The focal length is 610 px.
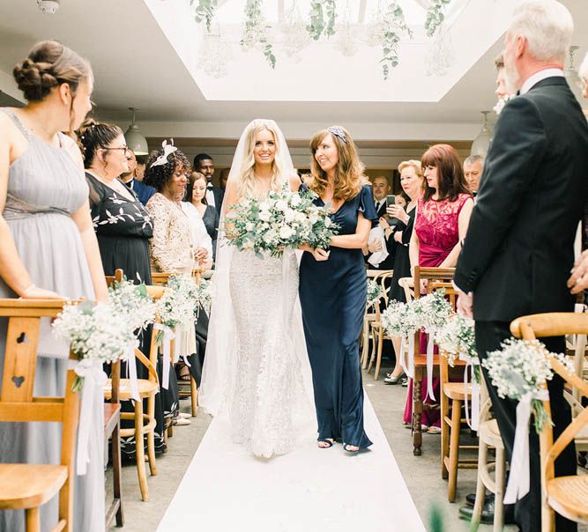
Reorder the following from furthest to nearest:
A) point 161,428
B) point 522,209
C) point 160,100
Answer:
1. point 160,100
2. point 161,428
3. point 522,209

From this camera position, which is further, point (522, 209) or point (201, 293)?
point (201, 293)

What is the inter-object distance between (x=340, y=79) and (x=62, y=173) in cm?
663

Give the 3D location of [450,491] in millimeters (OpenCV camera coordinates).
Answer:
(795, 1145, 3072)

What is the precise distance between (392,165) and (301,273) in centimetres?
873

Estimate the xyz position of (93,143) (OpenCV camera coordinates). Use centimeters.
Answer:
(-112, -69, 339)

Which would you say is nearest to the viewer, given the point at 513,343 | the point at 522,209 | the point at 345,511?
the point at 513,343

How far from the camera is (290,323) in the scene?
3936mm

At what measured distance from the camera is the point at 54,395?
211cm

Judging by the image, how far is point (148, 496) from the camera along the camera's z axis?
121 inches

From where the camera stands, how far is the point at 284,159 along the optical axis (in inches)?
160

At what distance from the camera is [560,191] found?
1.98 meters

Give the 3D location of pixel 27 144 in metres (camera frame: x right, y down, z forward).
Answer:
(-0.91, -0.42, 2.07)

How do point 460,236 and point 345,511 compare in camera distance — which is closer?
point 345,511

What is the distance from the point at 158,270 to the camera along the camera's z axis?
4.18 metres

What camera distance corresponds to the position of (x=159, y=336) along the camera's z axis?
10.7 feet

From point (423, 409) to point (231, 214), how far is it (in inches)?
74.0

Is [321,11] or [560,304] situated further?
[321,11]

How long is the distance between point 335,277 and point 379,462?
3.78 ft

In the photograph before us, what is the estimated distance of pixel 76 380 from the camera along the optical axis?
5.84 feet

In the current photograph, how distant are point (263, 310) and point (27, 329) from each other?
2.12m

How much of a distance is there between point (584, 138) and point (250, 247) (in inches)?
83.5

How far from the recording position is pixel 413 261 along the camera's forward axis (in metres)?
4.46
